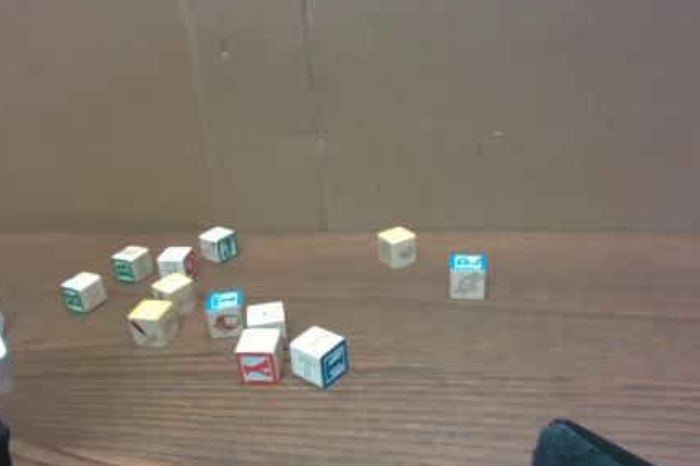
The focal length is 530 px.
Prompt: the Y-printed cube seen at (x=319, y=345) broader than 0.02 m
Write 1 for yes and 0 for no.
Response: 1

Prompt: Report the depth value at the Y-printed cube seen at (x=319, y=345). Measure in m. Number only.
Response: 0.387

